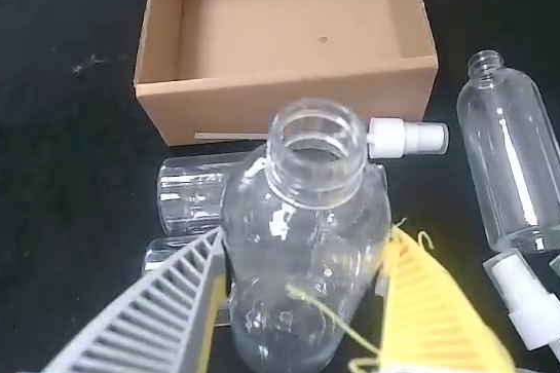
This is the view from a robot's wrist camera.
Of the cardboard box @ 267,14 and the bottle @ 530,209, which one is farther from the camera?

cardboard box

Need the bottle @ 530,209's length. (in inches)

4.1

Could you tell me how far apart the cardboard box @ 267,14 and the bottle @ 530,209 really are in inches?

8.2

